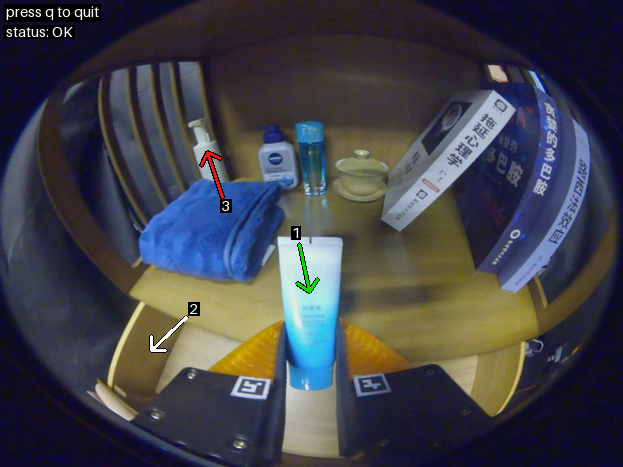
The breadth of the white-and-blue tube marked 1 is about 3 cm.
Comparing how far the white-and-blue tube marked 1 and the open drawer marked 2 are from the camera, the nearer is the white-and-blue tube.
